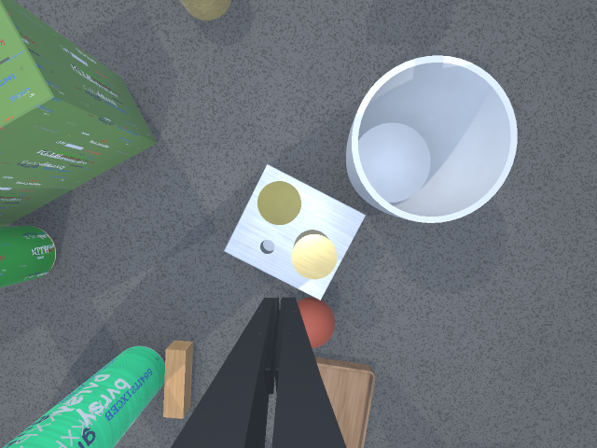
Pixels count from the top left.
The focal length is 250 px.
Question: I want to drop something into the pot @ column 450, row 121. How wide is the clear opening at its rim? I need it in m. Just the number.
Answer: 0.09

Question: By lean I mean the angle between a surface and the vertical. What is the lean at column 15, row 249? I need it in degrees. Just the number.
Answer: 0

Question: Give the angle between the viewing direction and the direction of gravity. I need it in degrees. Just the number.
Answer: 4

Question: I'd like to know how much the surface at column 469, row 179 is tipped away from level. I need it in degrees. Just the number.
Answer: 84

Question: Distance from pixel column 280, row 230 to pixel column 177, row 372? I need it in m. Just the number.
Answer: 0.17

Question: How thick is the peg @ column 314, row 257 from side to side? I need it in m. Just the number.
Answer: 0.03

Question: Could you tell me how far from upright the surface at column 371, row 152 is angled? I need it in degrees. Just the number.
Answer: 90

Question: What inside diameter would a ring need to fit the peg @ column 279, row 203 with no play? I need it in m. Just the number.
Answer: 0.03

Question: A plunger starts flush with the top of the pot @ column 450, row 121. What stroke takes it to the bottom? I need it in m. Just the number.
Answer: 0.08

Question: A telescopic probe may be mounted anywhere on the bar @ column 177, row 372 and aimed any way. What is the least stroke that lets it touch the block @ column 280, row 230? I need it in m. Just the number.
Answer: 0.11

